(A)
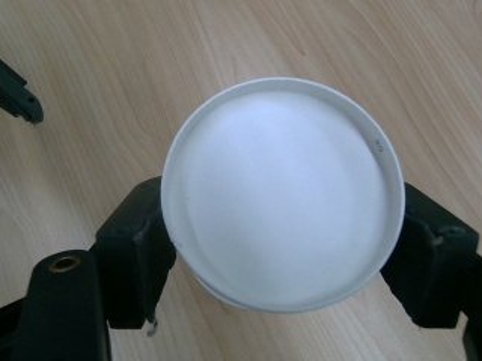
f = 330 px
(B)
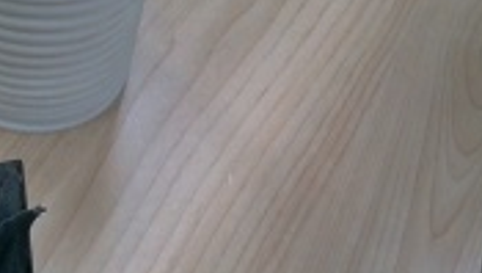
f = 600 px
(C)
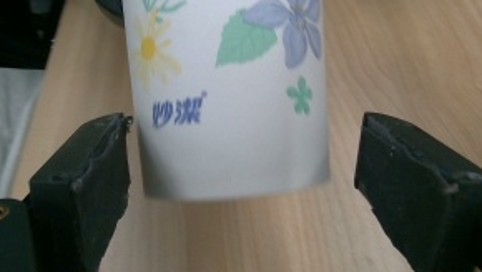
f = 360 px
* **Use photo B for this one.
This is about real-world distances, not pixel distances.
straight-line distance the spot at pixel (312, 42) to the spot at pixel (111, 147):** 0.107 m
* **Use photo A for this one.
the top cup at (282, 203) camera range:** 0.079 m
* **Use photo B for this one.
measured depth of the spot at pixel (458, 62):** 0.294 m
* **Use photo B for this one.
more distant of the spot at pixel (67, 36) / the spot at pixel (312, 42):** the spot at pixel (312, 42)
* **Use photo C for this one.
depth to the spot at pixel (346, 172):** 0.212 m
